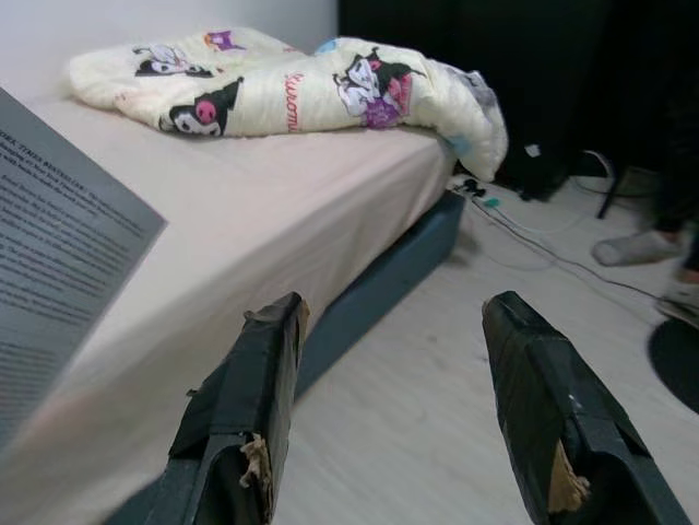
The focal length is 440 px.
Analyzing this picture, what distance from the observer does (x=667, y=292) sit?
1.161 meters

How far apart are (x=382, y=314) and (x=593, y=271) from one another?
2.158 feet

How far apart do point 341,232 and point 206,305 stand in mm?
280

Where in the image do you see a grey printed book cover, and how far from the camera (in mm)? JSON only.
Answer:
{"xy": [55, 218], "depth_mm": 204}

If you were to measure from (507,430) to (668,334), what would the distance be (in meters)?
1.251

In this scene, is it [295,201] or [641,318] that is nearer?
[295,201]

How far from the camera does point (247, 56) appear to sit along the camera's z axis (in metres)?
1.203

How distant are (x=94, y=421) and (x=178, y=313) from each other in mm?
154

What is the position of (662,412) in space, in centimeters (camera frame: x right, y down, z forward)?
(65.1, 32.8, 92.4)

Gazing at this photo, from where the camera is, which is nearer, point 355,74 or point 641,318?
point 355,74

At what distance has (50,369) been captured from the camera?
0.227 meters

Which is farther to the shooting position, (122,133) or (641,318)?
(641,318)

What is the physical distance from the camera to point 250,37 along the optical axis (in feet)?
4.218

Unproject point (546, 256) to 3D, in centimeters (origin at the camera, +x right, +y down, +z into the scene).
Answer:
(58.8, 0.1, 133.3)

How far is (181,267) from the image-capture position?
0.607m

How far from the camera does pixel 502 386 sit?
0.090 metres

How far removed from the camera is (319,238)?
73.7 cm

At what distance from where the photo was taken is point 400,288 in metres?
1.102
